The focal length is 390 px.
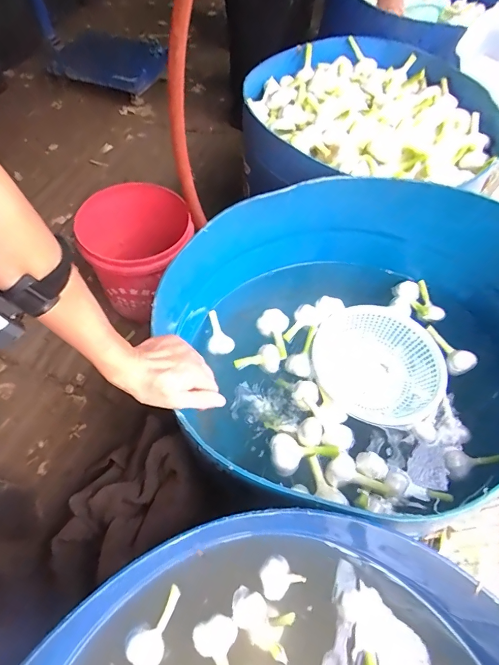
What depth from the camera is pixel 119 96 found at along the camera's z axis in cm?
153.8

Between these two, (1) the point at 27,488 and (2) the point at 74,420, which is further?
(2) the point at 74,420

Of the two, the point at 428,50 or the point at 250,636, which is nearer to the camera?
the point at 250,636

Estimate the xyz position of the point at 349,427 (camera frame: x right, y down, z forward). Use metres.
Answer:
(0.174, 0.165, 0.682)

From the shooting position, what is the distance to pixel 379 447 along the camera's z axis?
0.663 metres

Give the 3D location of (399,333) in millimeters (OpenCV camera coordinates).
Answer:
(301, 3, 789)

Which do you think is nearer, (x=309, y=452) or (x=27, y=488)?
(x=309, y=452)

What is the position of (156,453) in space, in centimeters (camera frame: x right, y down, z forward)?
(-15.2, 19.7, 64.0)

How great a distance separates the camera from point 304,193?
0.665 metres

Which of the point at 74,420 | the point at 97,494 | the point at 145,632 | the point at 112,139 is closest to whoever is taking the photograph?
the point at 145,632

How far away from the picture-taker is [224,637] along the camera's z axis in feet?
1.521

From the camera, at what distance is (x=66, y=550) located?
639 mm

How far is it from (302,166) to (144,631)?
0.758m

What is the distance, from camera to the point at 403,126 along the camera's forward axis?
2.876ft

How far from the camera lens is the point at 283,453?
644 millimetres

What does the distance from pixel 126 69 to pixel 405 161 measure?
1.258 meters

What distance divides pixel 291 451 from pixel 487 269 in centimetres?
47.2

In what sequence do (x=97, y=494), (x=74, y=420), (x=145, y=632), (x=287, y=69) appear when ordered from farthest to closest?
(x=287, y=69) > (x=74, y=420) > (x=97, y=494) > (x=145, y=632)

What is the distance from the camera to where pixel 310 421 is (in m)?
0.681

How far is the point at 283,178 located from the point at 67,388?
0.663 meters

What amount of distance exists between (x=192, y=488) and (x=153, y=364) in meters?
0.256

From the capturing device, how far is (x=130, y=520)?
0.582 metres
